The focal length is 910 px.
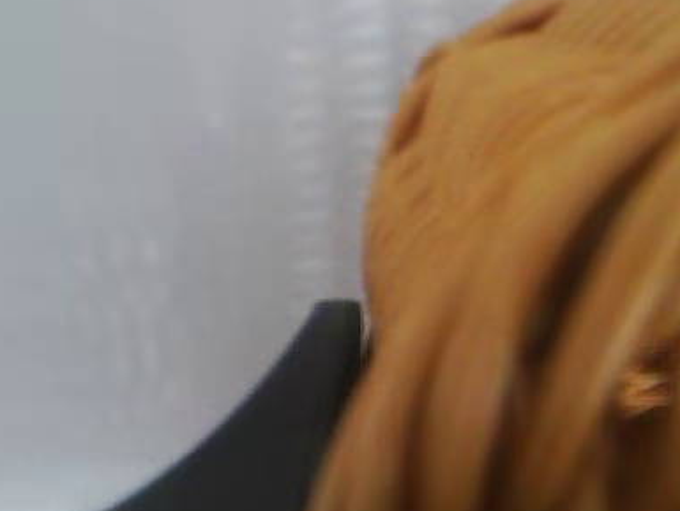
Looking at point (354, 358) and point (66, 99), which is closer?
point (354, 358)

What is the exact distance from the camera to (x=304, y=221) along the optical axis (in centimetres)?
17.1

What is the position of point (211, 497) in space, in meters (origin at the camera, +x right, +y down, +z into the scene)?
(-0.010, 0.019, 0.075)

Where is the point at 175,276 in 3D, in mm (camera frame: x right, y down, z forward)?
(-30, 4, 169)

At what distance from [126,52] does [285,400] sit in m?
0.076

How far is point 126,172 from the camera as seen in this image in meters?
0.157

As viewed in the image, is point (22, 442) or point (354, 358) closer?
point (354, 358)

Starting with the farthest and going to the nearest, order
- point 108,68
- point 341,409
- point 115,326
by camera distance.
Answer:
point 115,326
point 108,68
point 341,409

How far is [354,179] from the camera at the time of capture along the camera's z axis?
16.9 cm

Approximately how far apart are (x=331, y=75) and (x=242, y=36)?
0.017 m

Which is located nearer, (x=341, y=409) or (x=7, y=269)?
(x=341, y=409)

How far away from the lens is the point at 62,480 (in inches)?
7.30

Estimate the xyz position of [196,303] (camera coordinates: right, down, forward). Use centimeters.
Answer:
(-2.6, 0.9, 17.3)

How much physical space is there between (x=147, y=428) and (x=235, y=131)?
0.209 ft

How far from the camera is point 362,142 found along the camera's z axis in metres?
0.165

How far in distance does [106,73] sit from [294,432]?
0.083 metres

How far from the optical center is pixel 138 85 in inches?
5.89

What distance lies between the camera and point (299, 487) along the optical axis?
3.00 inches

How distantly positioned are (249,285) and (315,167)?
2.6 centimetres

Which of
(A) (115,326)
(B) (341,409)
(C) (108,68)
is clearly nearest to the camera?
(B) (341,409)

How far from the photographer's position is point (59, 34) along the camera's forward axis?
14.2 centimetres

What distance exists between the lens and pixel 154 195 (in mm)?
160
